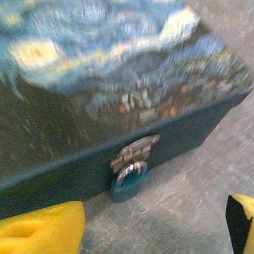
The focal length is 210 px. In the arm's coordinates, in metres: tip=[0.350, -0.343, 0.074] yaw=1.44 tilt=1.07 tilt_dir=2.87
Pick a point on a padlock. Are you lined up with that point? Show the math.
Padlock: at (127, 185)
Spot straight below the gripper: (135, 227)
Offset right in the picture ~ -0.010 m
Offset up in the picture ~ 0.020 m
Picture right, in the arm's axes = (cos(yaw), sin(yaw)) = (cos(1.44), sin(1.44)) = (0.130, 0.991)
Picture up, in the arm's axes = (-sin(yaw), cos(yaw)) = (-0.991, 0.130)
Move = offset right * picture right + offset up * picture up = -0.010 * (0.130, 0.991) + 0.020 * (-0.991, 0.130) = (-0.021, -0.007) m
New position = tip + move = (0.350, -0.343) + (-0.021, -0.007) = (0.329, -0.350) m
Length of the move = sqrt((-0.021)**2 + (-0.007)**2) = 0.022 m
Lined up (within 0.02 m)? 0.022 >= 0.02, so no
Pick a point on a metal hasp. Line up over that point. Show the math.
Metal hasp: at (136, 150)
Spot straight below the gripper: (135, 227)
Offset right in the picture ~ -0.010 m
Offset up in the picture ~ 0.025 m
Picture right, in the arm's axes = (cos(yaw), sin(yaw)) = (cos(1.44), sin(1.44)) = (0.130, 0.991)
Picture up, in the arm's axes = (-sin(yaw), cos(yaw)) = (-0.991, 0.130)
Move = offset right * picture right + offset up * picture up = -0.010 * (0.130, 0.991) + 0.025 * (-0.991, 0.130) = (-0.026, -0.007) m
New position = tip + move = (0.350, -0.343) + (-0.026, -0.007) = (0.324, -0.350) m
Length of the move = sqrt((-0.026)**2 + (-0.007)**2) = 0.027 m
Lined up before moving (within 0.02 m)? 0.027 >= 0.02, so no
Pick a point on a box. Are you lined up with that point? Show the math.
Box: at (118, 69)
Spot straight below the gripper: (135, 227)
Offset right in the picture ~ -0.024 m
Offset up in the picture ~ 0.060 m
Picture right, in the arm's axes = (cos(yaw), sin(yaw)) = (cos(1.44), sin(1.44)) = (0.130, 0.991)
Picture up, in the arm's axes = (-sin(yaw), cos(yaw)) = (-0.991, 0.130)
Move = offset right * picture right + offset up * picture up = -0.024 * (0.130, 0.991) + 0.060 * (-0.991, 0.130) = (-0.063, -0.016) m
New position = tip + move = (0.350, -0.343) + (-0.063, -0.016) = (0.287, -0.359) m
Length of the move = sqrt((-0.063)**2 + (-0.016)**2) = 0.065 m
Lined up (within 0.02 m)? 0.065 >= 0.02, so no
